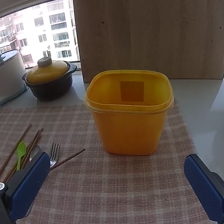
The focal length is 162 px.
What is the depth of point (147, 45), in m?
0.492
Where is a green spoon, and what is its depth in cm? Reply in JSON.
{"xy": [20, 154], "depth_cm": 31.9}
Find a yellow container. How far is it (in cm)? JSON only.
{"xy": [130, 112], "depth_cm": 23.0}
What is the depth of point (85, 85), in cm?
55.5
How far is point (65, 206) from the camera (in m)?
0.242
